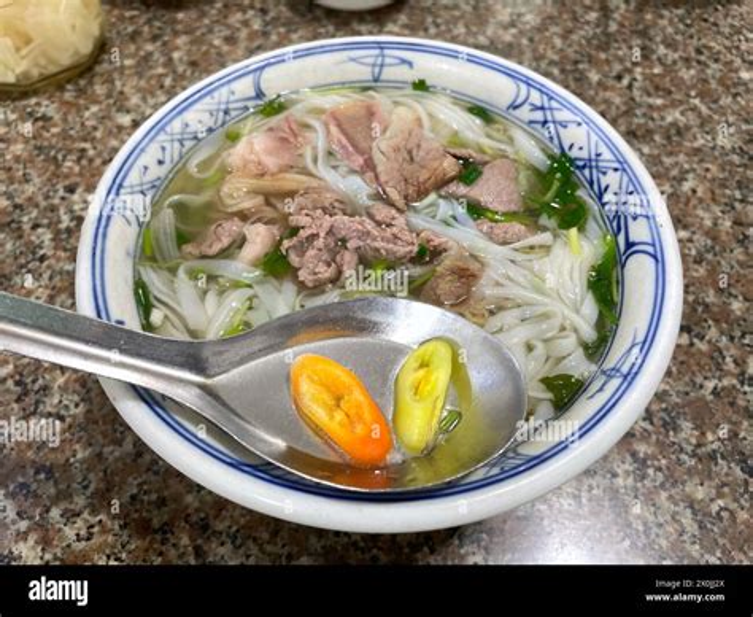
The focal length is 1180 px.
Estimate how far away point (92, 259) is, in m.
0.363
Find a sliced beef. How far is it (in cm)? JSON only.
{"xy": [345, 240], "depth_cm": 39.2}
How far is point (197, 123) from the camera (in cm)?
41.6
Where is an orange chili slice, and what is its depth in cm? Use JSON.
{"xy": [340, 409], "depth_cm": 33.9}
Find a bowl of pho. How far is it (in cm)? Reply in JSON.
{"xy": [391, 228], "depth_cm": 39.5}
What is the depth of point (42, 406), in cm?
39.9
